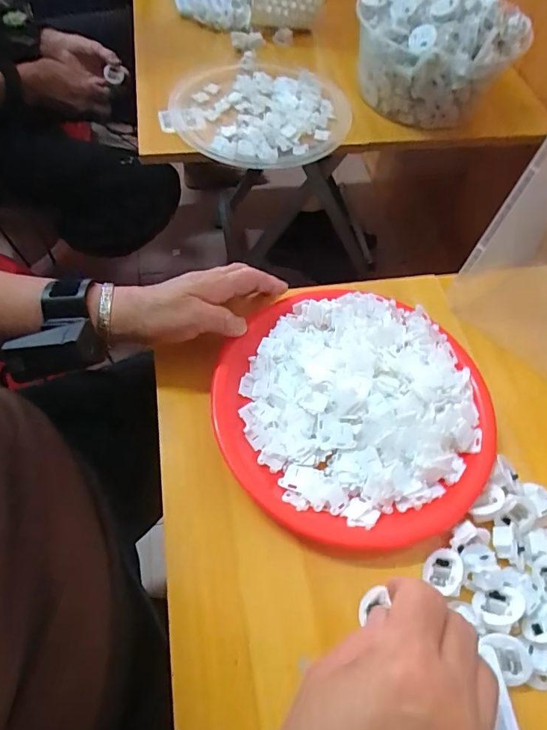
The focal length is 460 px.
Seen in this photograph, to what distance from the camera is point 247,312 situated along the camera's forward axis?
436 mm

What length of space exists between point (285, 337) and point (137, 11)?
711 mm

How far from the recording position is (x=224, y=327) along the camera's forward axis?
385 mm

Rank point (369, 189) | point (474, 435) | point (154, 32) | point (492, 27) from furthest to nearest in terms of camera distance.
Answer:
1. point (369, 189)
2. point (154, 32)
3. point (492, 27)
4. point (474, 435)

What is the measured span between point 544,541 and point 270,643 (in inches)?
8.45

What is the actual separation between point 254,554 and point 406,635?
181mm

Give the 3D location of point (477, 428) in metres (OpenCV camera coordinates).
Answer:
(0.168, 0.052, 0.376)

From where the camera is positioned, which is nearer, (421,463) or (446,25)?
(421,463)

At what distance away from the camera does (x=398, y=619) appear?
19.5 cm

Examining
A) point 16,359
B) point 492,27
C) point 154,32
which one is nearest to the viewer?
point 16,359

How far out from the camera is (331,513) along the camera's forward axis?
1.133 ft

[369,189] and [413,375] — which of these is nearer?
[413,375]

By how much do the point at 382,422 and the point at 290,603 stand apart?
15.1 cm

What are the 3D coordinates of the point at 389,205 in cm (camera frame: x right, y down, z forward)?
(38.1, -52.5, 151.0)

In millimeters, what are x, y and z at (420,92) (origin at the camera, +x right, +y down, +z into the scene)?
(195, -362, 609)

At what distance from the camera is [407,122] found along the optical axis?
2.180 ft

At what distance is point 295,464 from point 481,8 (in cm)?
63.1

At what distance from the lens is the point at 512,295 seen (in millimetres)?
470

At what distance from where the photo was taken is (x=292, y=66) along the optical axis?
683 millimetres

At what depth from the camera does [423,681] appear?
6.92 inches

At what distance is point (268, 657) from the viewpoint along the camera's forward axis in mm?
313

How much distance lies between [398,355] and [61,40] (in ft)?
2.613
